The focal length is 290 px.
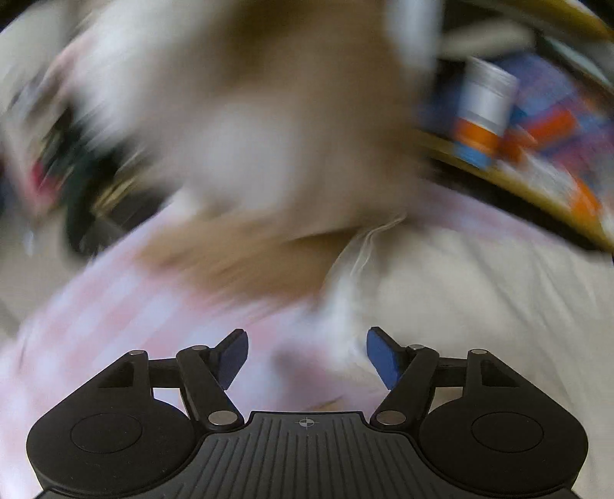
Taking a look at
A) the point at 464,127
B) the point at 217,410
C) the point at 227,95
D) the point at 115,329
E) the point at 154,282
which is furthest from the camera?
the point at 464,127

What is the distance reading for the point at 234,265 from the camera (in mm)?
205

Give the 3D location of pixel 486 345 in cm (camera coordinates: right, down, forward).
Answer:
(13.4, 6.1, 17.9)

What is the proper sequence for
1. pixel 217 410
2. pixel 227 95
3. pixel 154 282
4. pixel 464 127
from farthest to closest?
pixel 464 127
pixel 154 282
pixel 227 95
pixel 217 410

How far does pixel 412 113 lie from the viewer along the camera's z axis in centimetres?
19.2

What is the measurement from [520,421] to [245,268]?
0.615ft

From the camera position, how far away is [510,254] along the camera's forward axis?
255 millimetres

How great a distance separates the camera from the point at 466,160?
32.3cm

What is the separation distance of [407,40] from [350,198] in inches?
10.05

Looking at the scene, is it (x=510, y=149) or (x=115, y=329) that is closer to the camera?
(x=115, y=329)

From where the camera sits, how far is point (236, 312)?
0.656ft

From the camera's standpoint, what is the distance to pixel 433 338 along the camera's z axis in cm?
18.7

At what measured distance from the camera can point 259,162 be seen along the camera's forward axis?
16.0cm

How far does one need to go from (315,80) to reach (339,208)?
0.081 m

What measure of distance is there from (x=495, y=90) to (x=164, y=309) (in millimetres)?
417

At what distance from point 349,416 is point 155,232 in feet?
0.843

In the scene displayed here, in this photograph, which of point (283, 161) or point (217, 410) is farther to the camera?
point (283, 161)

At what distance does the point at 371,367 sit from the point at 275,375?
0.199 feet

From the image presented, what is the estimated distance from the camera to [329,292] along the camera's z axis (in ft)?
0.683

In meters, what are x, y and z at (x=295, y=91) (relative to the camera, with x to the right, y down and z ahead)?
(-0.007, -0.099, 0.143)

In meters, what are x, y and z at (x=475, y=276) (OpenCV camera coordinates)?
(0.153, 0.012, 0.231)

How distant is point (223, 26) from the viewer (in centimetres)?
11.2
